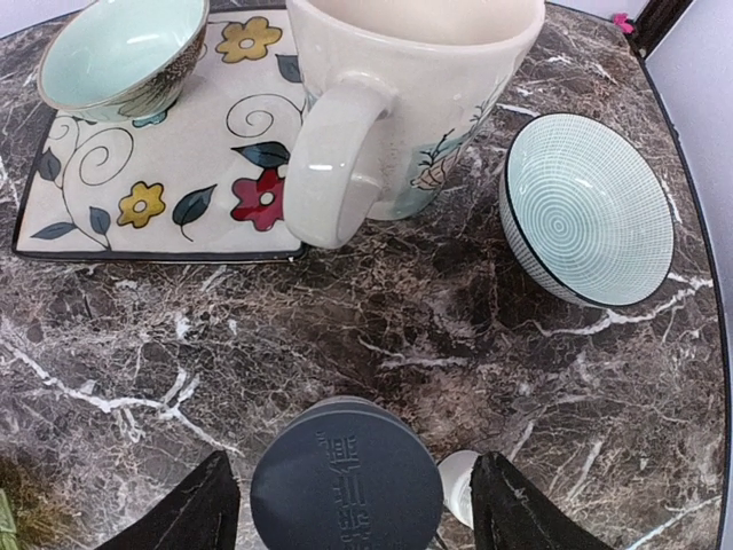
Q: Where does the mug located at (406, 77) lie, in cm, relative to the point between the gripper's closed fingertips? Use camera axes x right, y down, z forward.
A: (1.4, -10.9, 1.0)
